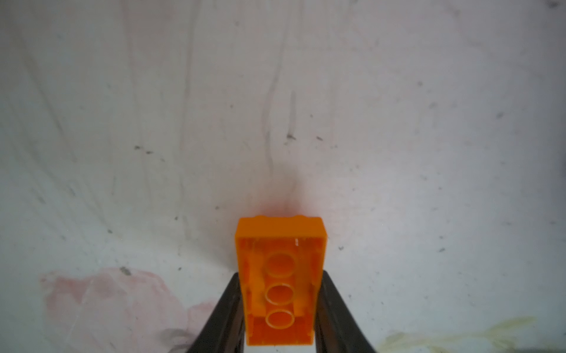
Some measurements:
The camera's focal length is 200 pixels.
- the long orange lego brick at (280, 281) depth: 7.4 cm.
- depth reading for the surface at (242, 228): 6.9 cm.
- distance camera to the surface at (446, 78): 6.5 cm.
